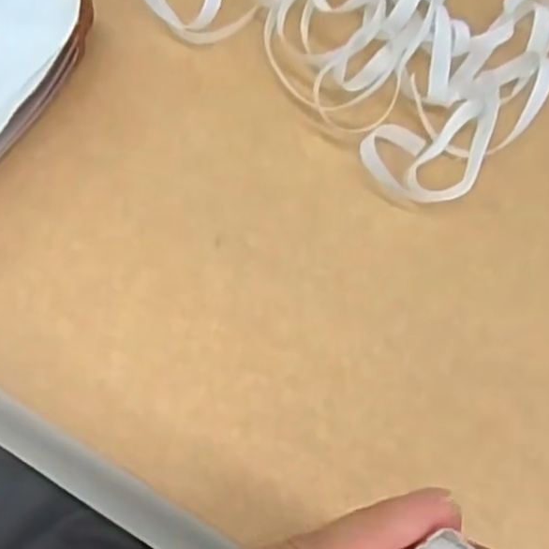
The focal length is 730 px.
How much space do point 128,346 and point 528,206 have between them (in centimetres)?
21.7

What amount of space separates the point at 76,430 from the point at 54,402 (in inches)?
0.66

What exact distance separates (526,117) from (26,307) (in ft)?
0.86

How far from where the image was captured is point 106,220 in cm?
36.5

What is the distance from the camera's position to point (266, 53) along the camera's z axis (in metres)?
0.40

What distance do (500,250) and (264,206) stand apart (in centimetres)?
12.2

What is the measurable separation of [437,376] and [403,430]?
0.03 m

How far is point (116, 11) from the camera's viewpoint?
15.79 inches

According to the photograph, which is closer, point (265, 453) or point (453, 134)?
point (265, 453)

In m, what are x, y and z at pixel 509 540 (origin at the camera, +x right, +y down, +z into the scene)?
(0.106, 0.122, 0.338)

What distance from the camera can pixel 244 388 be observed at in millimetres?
348

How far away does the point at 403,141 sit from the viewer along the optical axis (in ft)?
1.29

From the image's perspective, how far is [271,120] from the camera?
1.290 ft

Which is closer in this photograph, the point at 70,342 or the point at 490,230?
the point at 70,342

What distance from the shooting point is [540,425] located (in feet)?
1.18

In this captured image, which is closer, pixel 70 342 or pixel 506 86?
pixel 70 342

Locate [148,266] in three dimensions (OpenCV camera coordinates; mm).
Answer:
(-63, -3, 361)

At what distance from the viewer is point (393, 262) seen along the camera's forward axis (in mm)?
377

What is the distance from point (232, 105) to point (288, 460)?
18.6 centimetres

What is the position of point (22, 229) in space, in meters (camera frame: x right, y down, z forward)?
(-0.126, -0.022, 0.358)

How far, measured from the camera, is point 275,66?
39.8 centimetres
